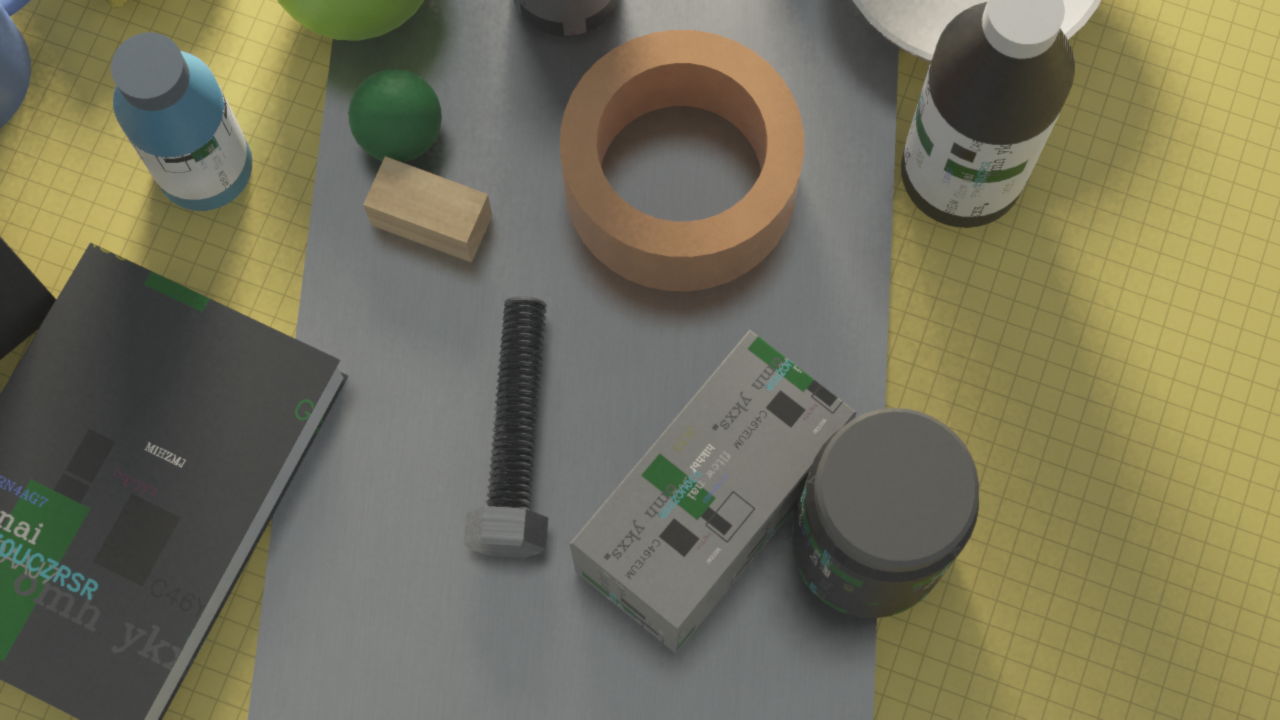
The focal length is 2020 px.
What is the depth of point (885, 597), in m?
0.828
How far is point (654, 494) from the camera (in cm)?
83.5
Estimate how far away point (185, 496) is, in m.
0.875
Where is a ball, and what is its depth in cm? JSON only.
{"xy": [395, 115], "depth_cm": 90.9}
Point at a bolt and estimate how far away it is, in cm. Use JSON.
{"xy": [513, 440], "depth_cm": 88.5}
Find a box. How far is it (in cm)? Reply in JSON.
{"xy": [709, 491], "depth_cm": 83.5}
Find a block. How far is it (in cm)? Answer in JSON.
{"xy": [428, 209], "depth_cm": 91.2}
